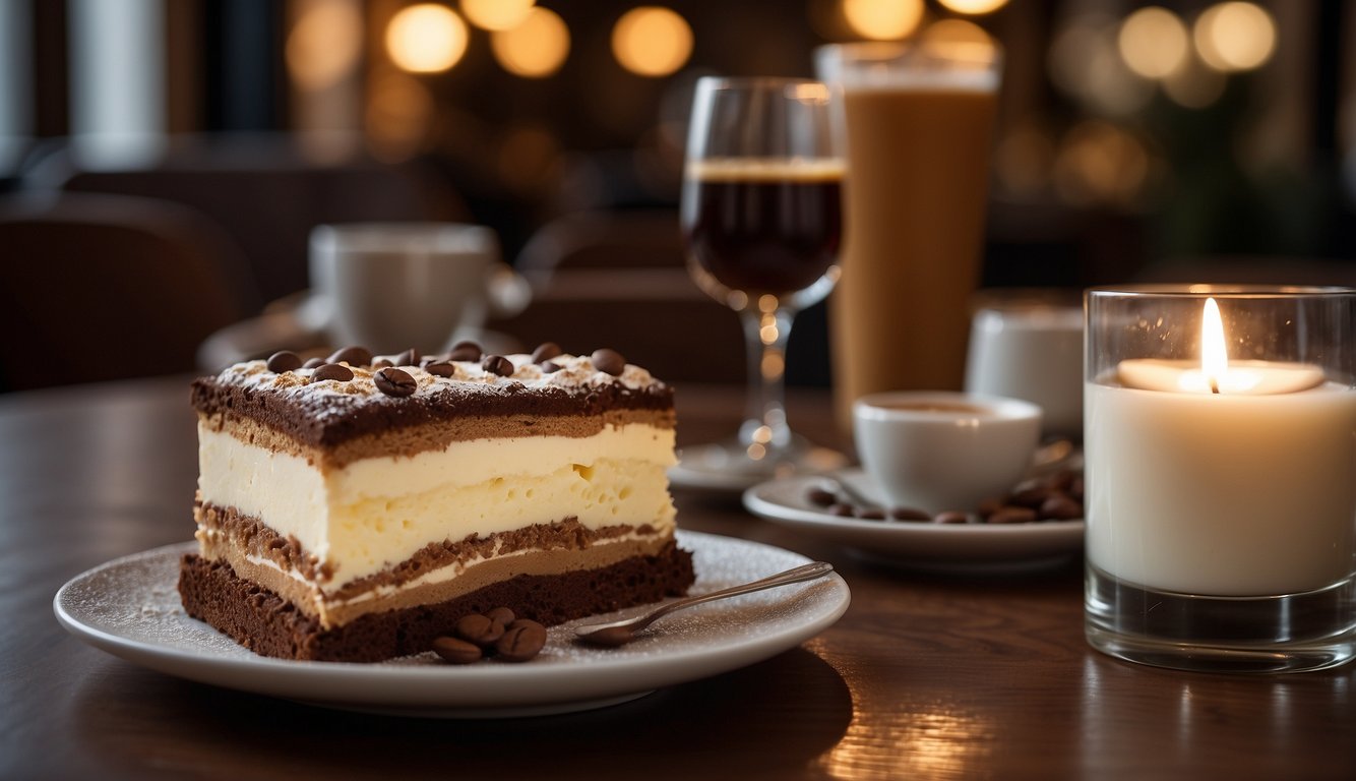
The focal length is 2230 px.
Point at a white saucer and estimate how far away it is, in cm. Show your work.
Position in the image: (476, 689)
Opposite edges: (75, 635), (845, 608)
Span in the image = √((845 − 75)² + (635 − 608)²) = 770 px
True span ≈ 18.0 cm
Distance = focal length × true span ÷ span in the image = 2230 × 18.0 ÷ 770 = 52.1 cm
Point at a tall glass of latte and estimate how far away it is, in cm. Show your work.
Position in the image: (909, 209)
Opposite edges: (896, 388), (925, 41)
Span in the image = √((925 − 896)² + (388 − 41)²) = 348 px
True span ≈ 13.7 cm
Distance = focal length × true span ÷ span in the image = 2230 × 13.7 ÷ 348 = 87.8 cm
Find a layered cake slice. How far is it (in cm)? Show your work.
Position in the image: (427, 495)
Opposite edges: (195, 516), (663, 475)
Span in the image = √((663 − 195)² + (516 − 475)²) = 470 px
True span ≈ 12.2 cm
Distance = focal length × true span ÷ span in the image = 2230 × 12.2 ÷ 470 = 57.9 cm
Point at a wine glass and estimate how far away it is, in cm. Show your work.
Position in the image: (761, 248)
Opposite edges: (757, 480), (765, 81)
Span in the image = √((765 − 757)² + (480 − 81)²) = 399 px
True span ≈ 14.3 cm
Distance = focal length × true span ÷ span in the image = 2230 × 14.3 ÷ 399 = 79.9 cm
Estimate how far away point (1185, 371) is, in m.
0.555
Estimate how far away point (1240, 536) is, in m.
0.546
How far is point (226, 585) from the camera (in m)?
0.572
